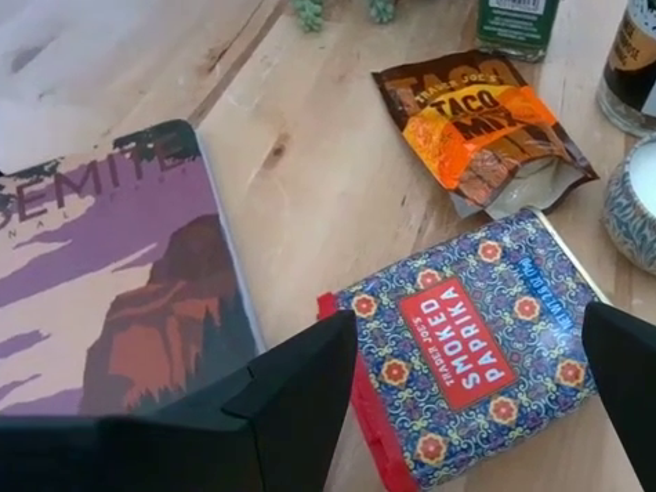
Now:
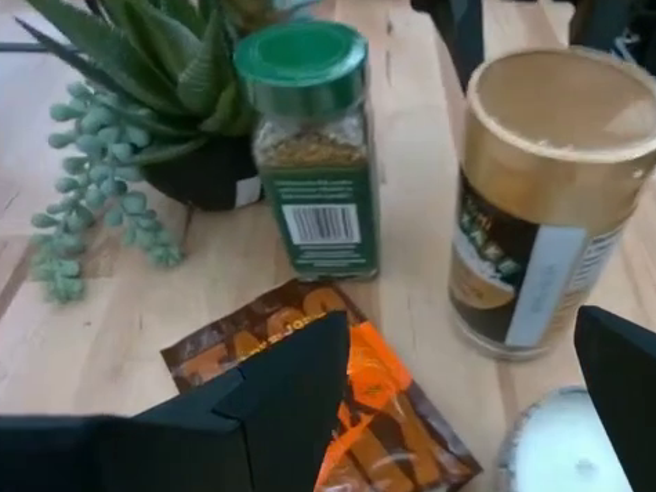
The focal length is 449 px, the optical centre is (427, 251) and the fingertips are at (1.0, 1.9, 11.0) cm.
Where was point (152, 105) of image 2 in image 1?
out of view
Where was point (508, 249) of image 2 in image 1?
out of view
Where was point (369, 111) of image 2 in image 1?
out of view
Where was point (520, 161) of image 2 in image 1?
out of view
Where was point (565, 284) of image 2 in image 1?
out of view
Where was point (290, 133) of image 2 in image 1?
out of view
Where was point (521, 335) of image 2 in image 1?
out of view
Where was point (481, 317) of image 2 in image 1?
[629, 80]
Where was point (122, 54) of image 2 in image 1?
out of view
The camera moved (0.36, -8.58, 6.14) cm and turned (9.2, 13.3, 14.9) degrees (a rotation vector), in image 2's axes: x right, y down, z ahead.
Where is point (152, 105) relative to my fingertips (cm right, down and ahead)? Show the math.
Match in image 1: out of view, so can't triangulate
Depth by eye: about 18.5 cm
Right of the camera: about -11.5 cm
Down from the camera: about -6.1 cm
Offset = (right, down, depth) - fingertips = (-11.5, -6.1, 18.5) - (1.0, 1.9, 11.0) = (-12.5, -8.0, 7.5) cm
Between the fingers? no
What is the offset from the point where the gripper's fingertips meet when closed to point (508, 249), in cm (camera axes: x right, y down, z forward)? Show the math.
Match in image 1: out of view, so can't triangulate
Depth by eye: about 14.0 cm
Right of the camera = (x - centre x) * depth / focal length = (508 - 427) * 14.0 / 449 = 2.5 cm
Down from the camera = (y - centre y) * depth / focal length = (249 - 251) * 14.0 / 449 = -0.1 cm
Offset = (right, down, depth) - fingertips = (2.5, -0.1, 14.0) - (1.0, 1.9, 11.0) = (1.5, -2.0, 3.0) cm
Between the fingers? no
